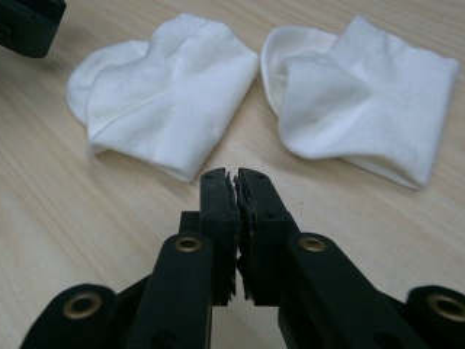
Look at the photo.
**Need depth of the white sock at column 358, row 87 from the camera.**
15.3cm.

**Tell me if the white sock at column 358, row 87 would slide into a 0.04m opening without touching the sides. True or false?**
False.

